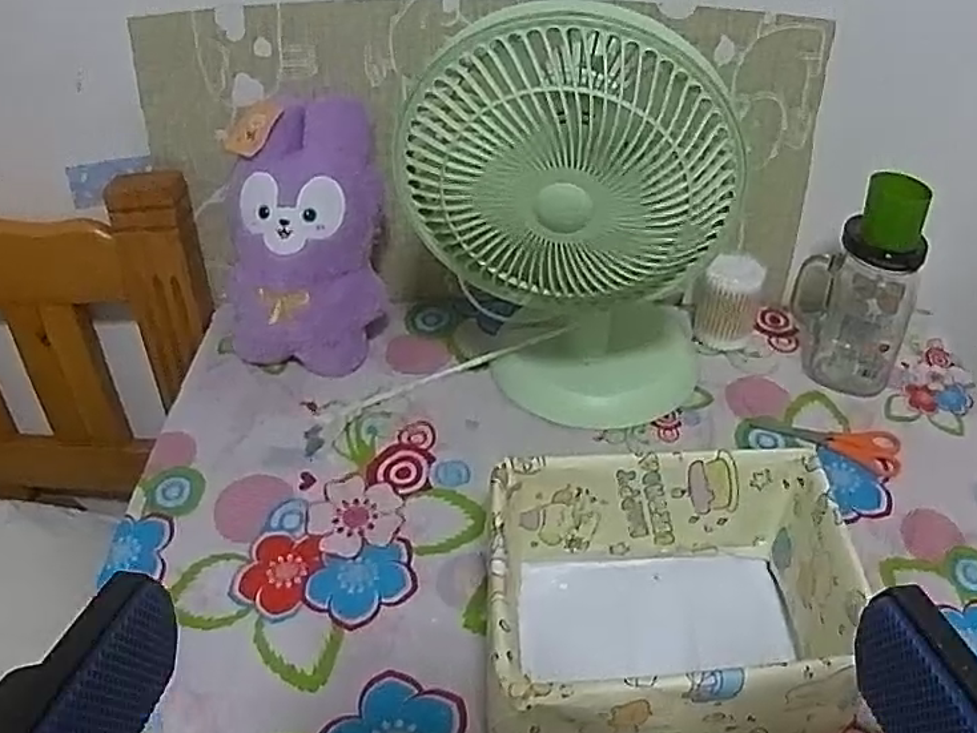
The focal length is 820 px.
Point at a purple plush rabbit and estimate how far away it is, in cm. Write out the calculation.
Location: (305, 204)
Edges: (303, 102), (310, 368)
Size in pixels = sqrt((310 - 303)**2 + (368 - 102)**2) = 266 px
True size ~ 21.9 cm
Depth = focal length * true size / size in pixels = 820 * 21.9 / 266 = 67.5 cm
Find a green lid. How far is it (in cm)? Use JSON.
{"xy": [897, 198], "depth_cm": 56.1}
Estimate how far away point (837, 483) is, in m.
0.58
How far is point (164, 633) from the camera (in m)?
0.10
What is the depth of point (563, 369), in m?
0.65
